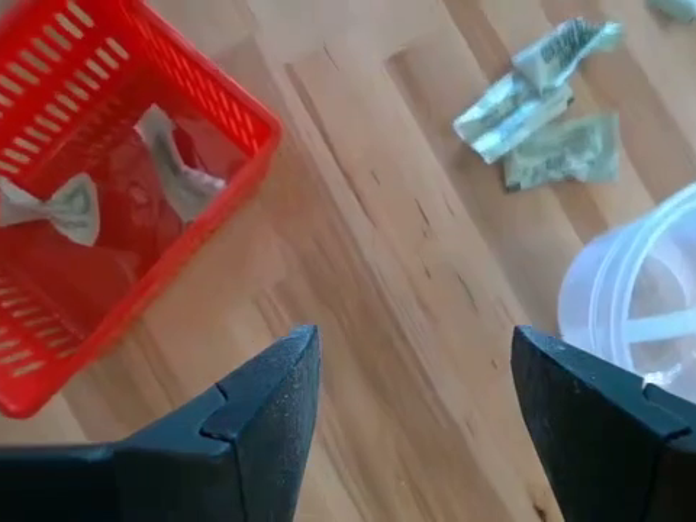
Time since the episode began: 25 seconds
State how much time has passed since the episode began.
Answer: 25 seconds have passed since the episode began.
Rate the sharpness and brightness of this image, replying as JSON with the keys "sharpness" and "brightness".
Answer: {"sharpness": "slightly soft", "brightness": "well lit"}
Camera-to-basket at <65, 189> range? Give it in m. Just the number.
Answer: 0.229
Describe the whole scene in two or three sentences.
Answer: Two dark gripper fingers reach in from the bottom over a wooden surface. A red plastic basket on the left holds two pale, bow-shaped pieces, while crumpled pale wrappers lie at the upper right. A translucent plastic container is partly visible at the right edge.
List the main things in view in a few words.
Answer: Basket, wrappers, bow-shaped pieces, plastic container, gripper fingers, wooden surface
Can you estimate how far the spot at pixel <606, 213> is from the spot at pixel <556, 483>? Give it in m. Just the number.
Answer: 0.192
